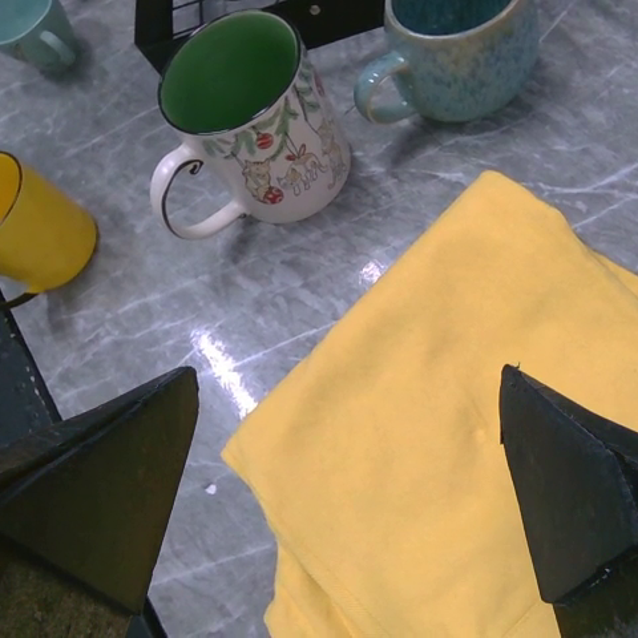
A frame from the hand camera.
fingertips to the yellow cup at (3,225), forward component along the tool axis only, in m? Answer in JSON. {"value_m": 0.206}
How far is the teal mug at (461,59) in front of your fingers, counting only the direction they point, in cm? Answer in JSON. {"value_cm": 25.7}
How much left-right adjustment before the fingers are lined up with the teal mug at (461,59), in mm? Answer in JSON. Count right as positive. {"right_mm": 66}
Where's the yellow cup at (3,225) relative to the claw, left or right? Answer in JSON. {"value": "left"}
